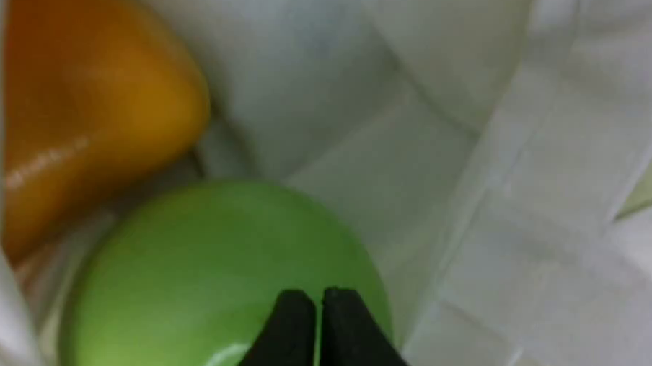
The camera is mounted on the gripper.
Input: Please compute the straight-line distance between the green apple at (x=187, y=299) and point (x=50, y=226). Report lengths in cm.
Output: ~3.8 centimeters
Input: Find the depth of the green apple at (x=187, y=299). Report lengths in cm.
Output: ~13.2 centimeters
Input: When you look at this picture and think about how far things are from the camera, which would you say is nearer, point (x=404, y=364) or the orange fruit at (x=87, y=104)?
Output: Point (x=404, y=364)
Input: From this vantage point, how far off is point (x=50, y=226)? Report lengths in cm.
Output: ~14.4 centimeters
